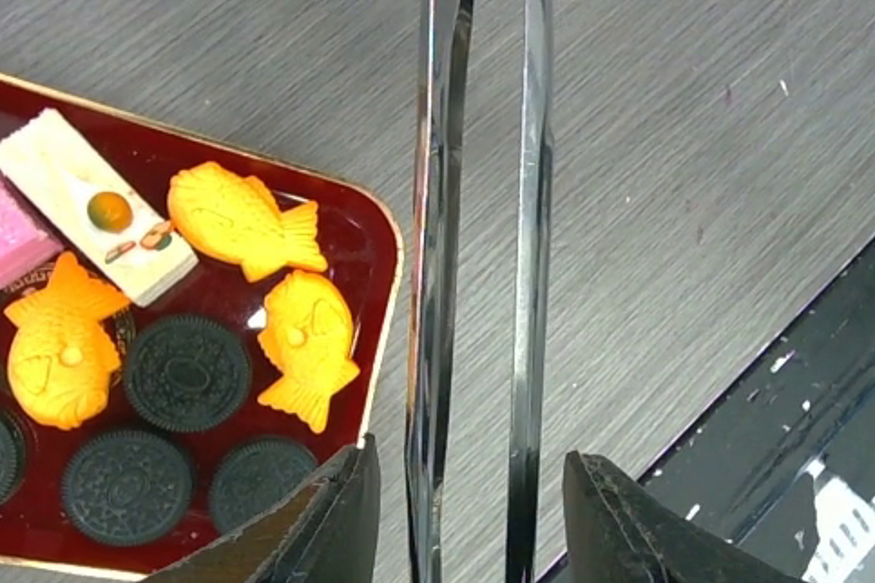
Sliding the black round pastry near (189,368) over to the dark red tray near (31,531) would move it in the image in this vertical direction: down.
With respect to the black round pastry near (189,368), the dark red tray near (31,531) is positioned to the left in the frame.
